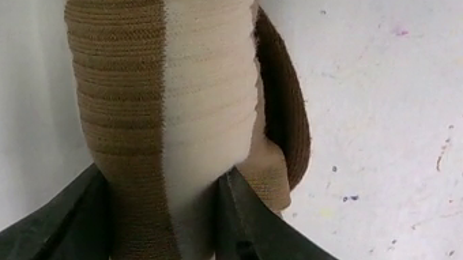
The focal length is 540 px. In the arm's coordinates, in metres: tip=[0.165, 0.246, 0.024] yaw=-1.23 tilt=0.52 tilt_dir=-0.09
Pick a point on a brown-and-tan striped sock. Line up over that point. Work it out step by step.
Brown-and-tan striped sock: pixel (179, 106)
Going straight down, the gripper lands at: (163, 173)
Error right in the image ≈ -0.002 m
Error up in the image ≈ 0.031 m
Image right, in the arm's axes = (cos(yaw), sin(yaw)) = (cos(-1.23), sin(-1.23)) = (0.334, -0.942)
Image up, in the arm's axes = (-sin(yaw), cos(yaw)) = (0.942, 0.334)
Move = error right * image right + error up * image up = -0.002 * (0.334, -0.942) + 0.031 * (0.942, 0.334) = (0.029, 0.012) m
Goal = tip + move = (0.165, 0.246) + (0.029, 0.012) = (0.194, 0.258) m
Distance to move = sqrt(0.029^2 + 0.012^2) = 0.031 m
Lined up already (within 0.02 m)? 0.031 >= 0.02, so no
